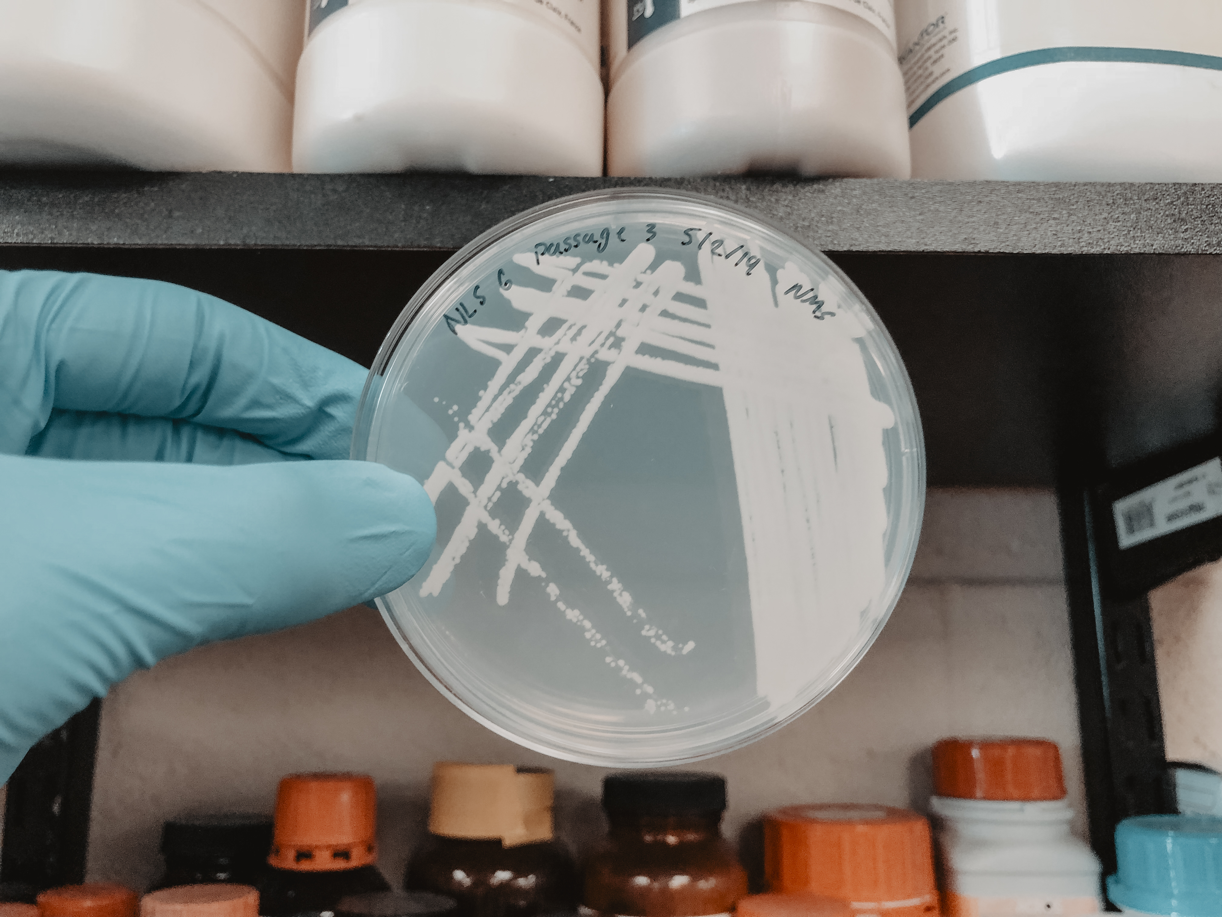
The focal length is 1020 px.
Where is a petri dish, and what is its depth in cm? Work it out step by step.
Position in the image: (645, 477)
Opposite edges: (616, 193), (675, 760)
Apparent size = sqrt((675 - 616)**2 + (760 - 193)**2) = 570 px
Real size ~ 9.5 cm
Depth = focal length * real size / apparent size = 1020 * 9.5 / 570 = 17.0 cm
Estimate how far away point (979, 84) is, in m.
0.178
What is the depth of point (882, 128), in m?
0.170
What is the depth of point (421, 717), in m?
0.255
